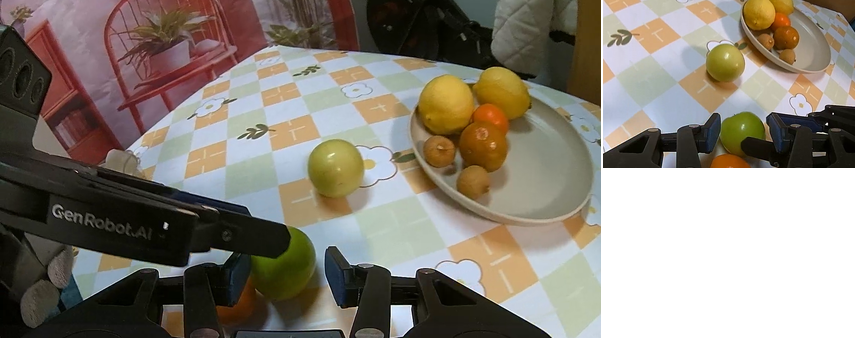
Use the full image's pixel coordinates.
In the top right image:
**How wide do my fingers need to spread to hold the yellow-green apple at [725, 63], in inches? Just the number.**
1.8

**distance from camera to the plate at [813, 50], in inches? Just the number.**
14.4

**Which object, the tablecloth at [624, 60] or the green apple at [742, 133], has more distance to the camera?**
tablecloth

